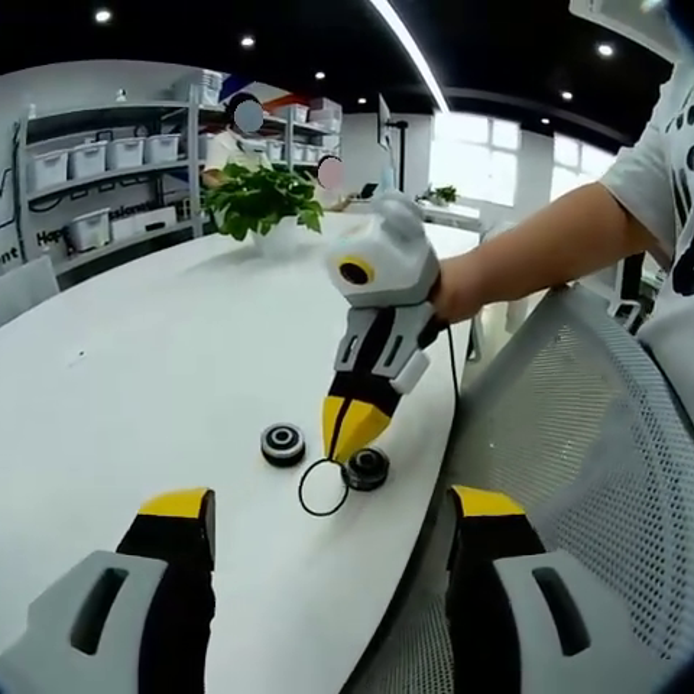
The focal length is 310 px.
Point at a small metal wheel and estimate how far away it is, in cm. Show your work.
Position in the image: (282, 440)
Edge pixels: (260, 445), (304, 445)
Size in pixels = 304 − 260 = 44 px
Physical size ≈ 4.1 cm
Depth = focal length × physical size / size in pixels = 310 × 4.1 / 44 = 28.9 cm
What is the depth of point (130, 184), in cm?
197.6
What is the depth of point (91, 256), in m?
1.479
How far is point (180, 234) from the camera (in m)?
2.531
